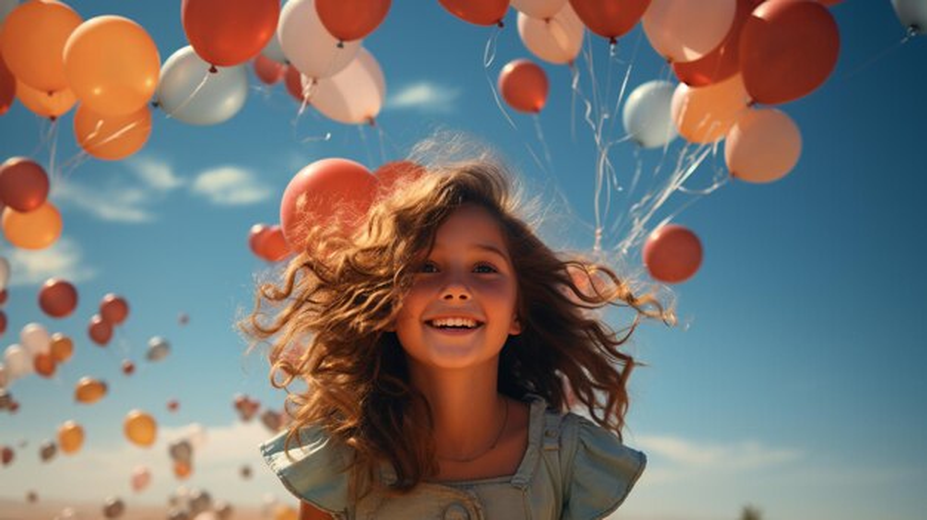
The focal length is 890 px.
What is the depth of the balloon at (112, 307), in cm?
883.6
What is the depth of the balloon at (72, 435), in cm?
903.9
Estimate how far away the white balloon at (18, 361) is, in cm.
875.0
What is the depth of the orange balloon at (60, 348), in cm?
888.3
